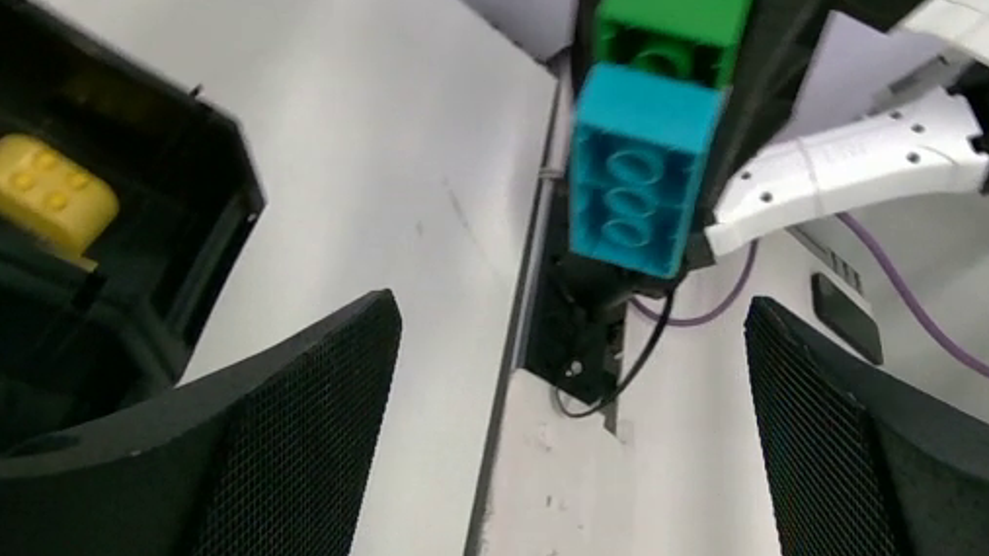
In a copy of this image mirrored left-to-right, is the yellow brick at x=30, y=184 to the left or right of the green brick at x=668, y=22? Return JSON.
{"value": "right"}
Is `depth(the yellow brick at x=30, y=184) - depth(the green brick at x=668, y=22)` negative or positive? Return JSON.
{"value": "positive"}
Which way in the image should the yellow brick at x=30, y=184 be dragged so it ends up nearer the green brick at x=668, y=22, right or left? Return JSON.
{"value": "right"}
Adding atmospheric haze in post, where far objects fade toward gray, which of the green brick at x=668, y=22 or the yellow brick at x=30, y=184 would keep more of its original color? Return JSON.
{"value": "the green brick"}
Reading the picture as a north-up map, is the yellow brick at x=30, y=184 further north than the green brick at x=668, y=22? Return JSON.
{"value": "no"}
